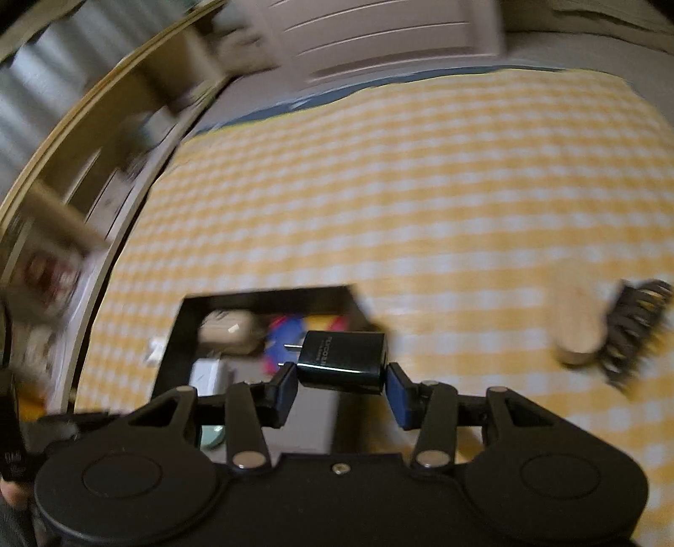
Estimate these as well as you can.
**Question:** How far away from the viewer does the surface at 349,229 sit?
(A) 21.8 inches (B) 14.3 inches
**Answer:** (B) 14.3 inches

**Question:** For this image, determine the depth of the surface at 391,290.
(A) 24.0 inches (B) 12.1 inches
**Answer:** (B) 12.1 inches

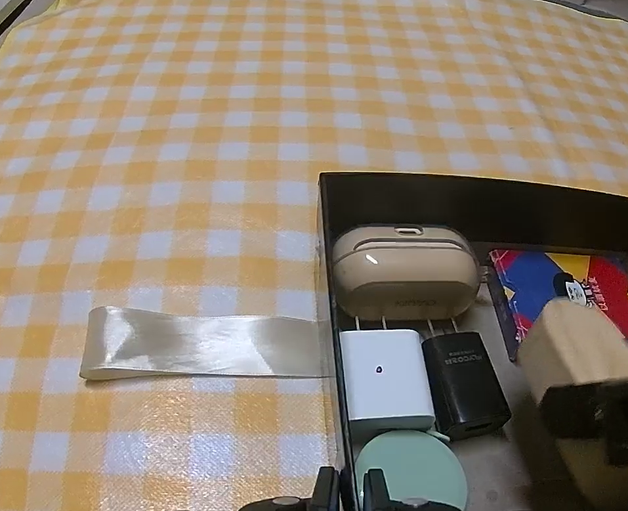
**Question:** How far away from the viewer does the surface at 110,369 sit?
(A) 8.3 inches (B) 4.1 inches
**Answer:** (A) 8.3 inches

**Question:** For this image, determine the depth of the surface at 391,379.
(A) 13.2 inches (B) 7.7 inches (C) 4.6 inches
**Answer:** (B) 7.7 inches

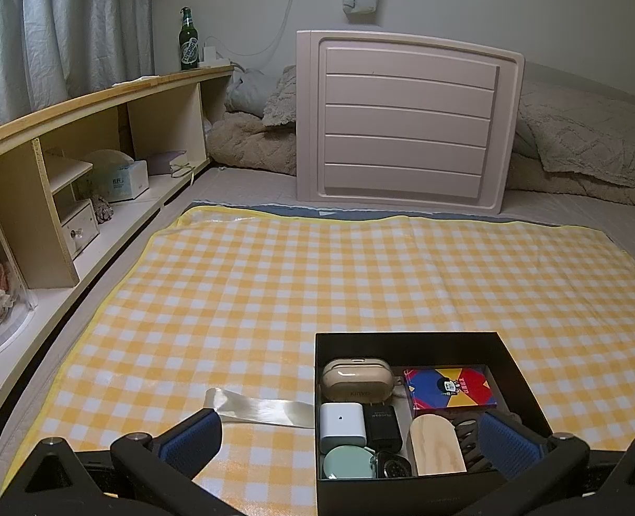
**Question:** How far away from the viewer does the surface at 624,119 sit?
(A) 156.9 inches (B) 64.2 inches (C) 100.4 inches (D) 41.1 inches
**Answer:** (D) 41.1 inches

**Question:** For this image, determine the depth of the surface at 251,80.
(A) 61.5 inches (B) 43.6 inches
**Answer:** (B) 43.6 inches

